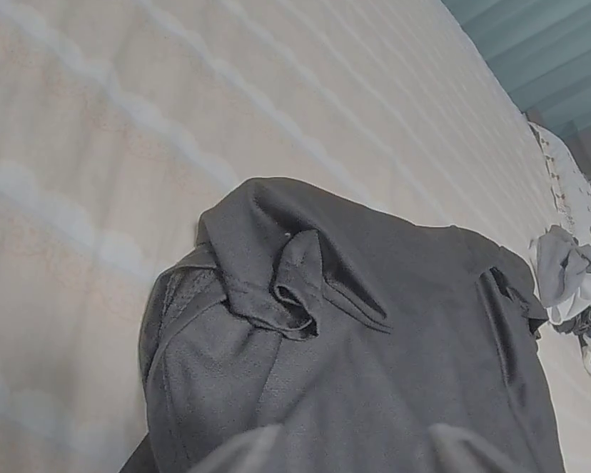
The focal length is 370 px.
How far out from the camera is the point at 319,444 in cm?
18.9

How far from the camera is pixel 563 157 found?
3.847 ft

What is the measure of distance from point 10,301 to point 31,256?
0.067ft

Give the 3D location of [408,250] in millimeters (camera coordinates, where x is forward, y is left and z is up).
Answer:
(290, -91, -11)

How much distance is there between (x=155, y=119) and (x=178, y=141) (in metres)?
0.018

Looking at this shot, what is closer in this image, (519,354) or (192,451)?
(192,451)

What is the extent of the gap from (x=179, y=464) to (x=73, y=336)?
6.7 cm

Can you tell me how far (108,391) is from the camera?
0.140 metres

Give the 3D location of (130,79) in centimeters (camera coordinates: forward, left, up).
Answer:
(19.7, 9.5, 8.8)

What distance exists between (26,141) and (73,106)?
32 millimetres

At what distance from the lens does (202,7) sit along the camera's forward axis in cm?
25.6

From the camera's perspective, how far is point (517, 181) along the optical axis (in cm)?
74.6

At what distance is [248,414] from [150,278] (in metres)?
0.079

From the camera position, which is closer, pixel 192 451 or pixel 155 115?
pixel 192 451

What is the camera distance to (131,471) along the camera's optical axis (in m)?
0.129

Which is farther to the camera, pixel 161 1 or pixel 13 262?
pixel 161 1

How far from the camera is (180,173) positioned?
20.0 centimetres

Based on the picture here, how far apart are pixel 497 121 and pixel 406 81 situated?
0.525 metres

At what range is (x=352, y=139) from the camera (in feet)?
1.069

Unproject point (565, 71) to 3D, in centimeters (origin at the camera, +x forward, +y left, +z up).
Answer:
(135.0, -122.0, 78.5)

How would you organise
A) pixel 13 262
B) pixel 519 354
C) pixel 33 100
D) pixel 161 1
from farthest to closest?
1. pixel 519 354
2. pixel 161 1
3. pixel 33 100
4. pixel 13 262

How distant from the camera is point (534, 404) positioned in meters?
0.358

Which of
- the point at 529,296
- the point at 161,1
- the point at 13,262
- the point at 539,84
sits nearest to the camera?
the point at 13,262
